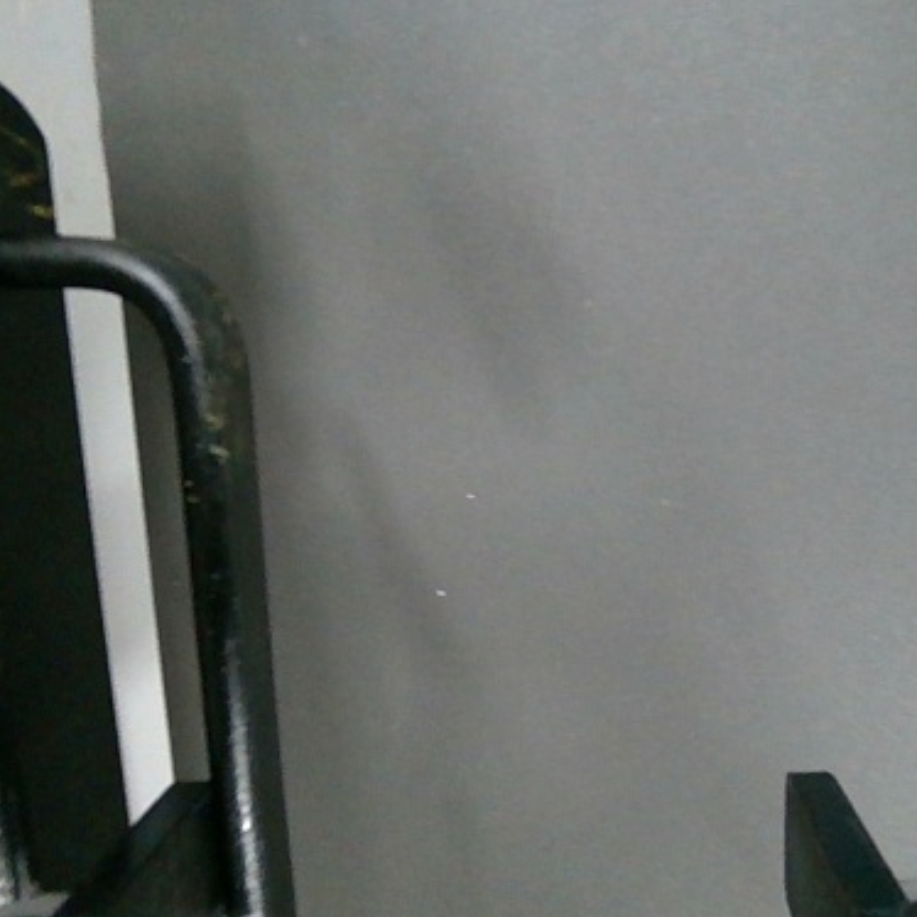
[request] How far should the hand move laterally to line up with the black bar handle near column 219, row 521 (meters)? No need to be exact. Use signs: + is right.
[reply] -0.04
